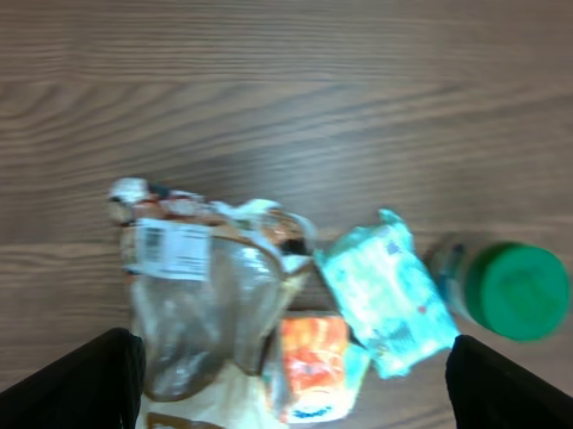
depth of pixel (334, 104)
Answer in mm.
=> 322
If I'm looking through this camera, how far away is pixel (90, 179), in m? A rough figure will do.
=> 0.30
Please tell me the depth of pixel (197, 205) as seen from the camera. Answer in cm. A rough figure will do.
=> 27
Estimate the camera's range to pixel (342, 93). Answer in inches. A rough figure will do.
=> 13
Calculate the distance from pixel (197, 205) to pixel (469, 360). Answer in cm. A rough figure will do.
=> 21
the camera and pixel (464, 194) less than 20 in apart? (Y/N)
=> Y.
